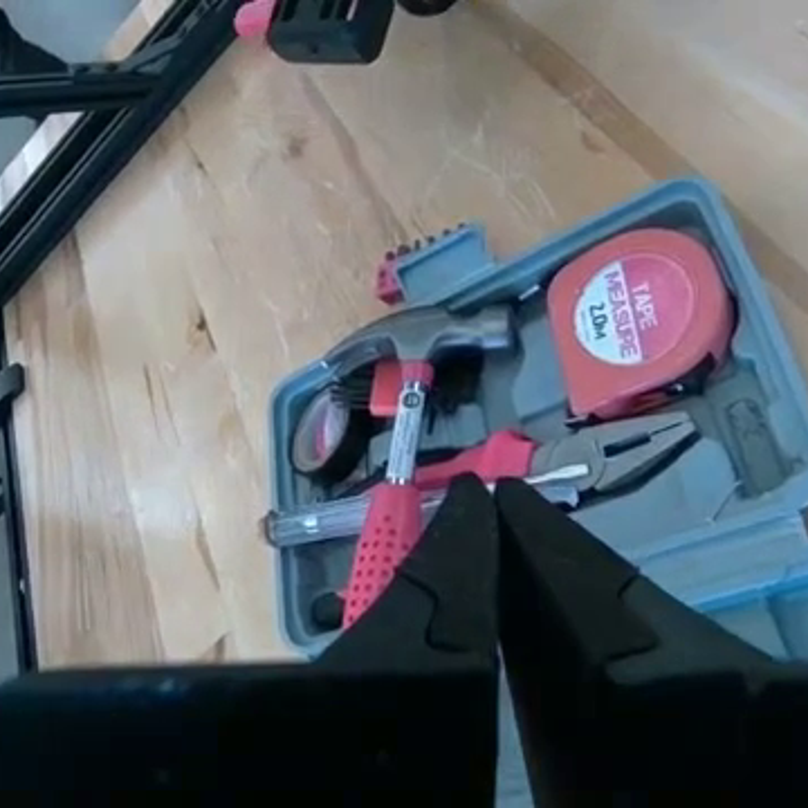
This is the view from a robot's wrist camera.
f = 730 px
**teleop here, will the tape measure located at (640, 301) fit between the pads at 0.03 meters open? Answer yes or no.**
No.

**which one is more distant the tool case located at (705, 526) or the hammer located at (416, 335)**
The hammer.

